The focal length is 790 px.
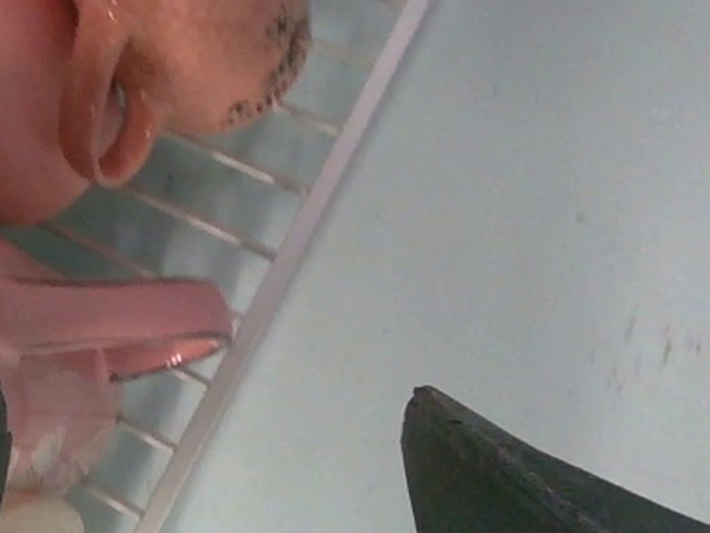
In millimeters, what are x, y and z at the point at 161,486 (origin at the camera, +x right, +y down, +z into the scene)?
(-57, 64, 222)

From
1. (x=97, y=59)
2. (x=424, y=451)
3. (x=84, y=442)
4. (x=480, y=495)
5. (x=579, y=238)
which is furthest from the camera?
(x=579, y=238)

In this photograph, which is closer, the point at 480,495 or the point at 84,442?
the point at 480,495

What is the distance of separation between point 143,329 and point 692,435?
19.5cm

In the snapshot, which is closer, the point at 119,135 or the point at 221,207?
the point at 119,135

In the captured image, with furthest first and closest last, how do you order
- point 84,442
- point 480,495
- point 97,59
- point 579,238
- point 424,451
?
point 579,238 → point 84,442 → point 97,59 → point 424,451 → point 480,495

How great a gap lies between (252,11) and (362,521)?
0.577 ft

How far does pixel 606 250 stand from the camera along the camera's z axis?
0.982 ft

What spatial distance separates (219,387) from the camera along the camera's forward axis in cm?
22.6

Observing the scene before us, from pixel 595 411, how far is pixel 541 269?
0.174 feet

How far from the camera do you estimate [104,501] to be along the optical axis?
0.280 metres

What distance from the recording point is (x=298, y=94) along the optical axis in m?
0.310

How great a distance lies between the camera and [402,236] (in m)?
0.302

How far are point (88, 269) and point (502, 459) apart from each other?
22.9 cm

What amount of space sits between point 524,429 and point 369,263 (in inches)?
3.16

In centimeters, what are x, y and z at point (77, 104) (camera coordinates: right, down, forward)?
(-7.6, -4.4, 20.8)

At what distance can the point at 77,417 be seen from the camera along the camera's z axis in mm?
204

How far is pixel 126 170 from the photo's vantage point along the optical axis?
240 mm

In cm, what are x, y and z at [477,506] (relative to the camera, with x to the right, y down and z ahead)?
(1.6, 3.3, 11.1)

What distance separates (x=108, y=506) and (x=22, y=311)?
0.150 m

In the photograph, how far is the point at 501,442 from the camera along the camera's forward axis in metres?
0.117

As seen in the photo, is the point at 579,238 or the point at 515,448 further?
the point at 579,238

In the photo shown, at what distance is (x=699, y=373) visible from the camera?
291 mm
